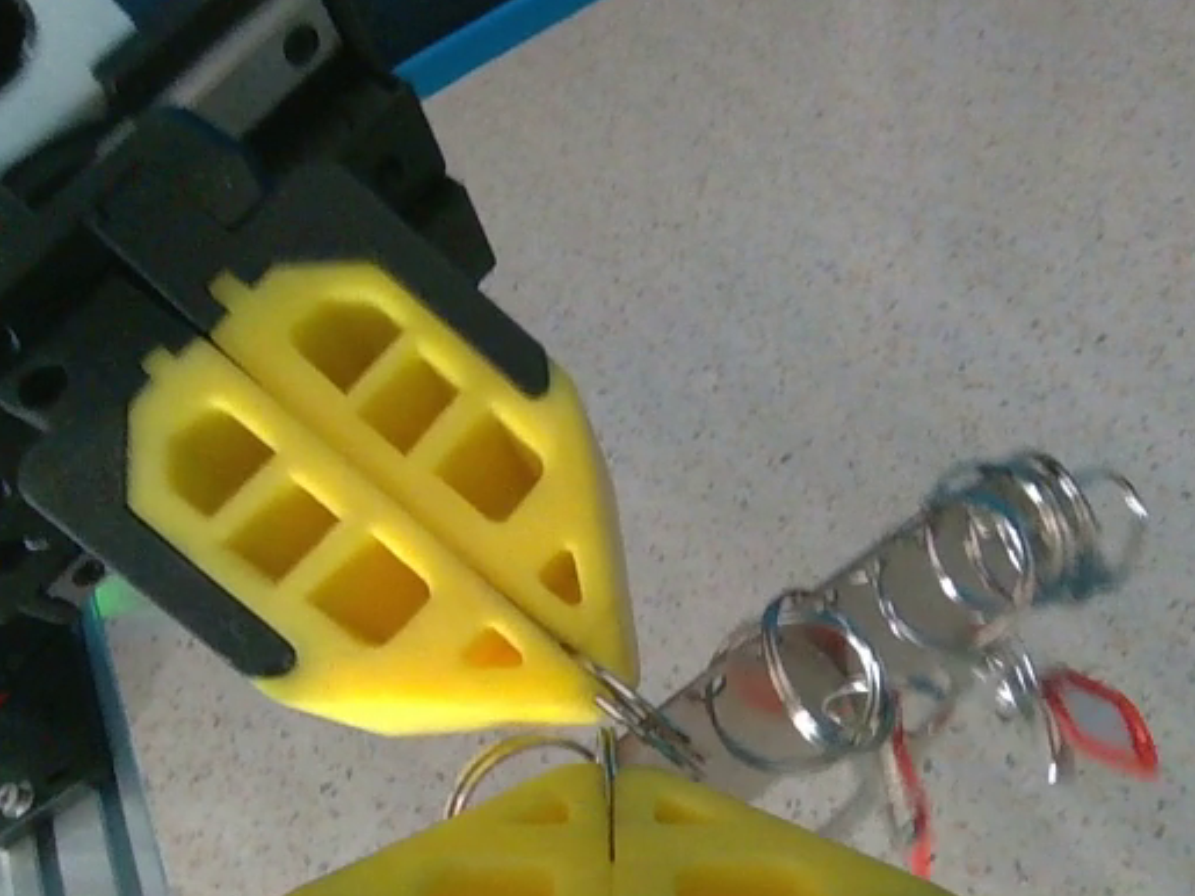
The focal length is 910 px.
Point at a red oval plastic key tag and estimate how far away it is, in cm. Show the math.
Location: (1098, 720)
Edges: (1087, 754), (1115, 691)
Size in pixels = sqrt((1115 - 1087)^2 + (754 - 691)^2) = 69 px
True size: about 2.3 cm
Distance = focal length * true size / size in pixels = 910 * 2.3 / 69 = 30.3 cm
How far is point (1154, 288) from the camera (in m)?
0.388
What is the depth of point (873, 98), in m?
0.504
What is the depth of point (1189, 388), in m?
0.357
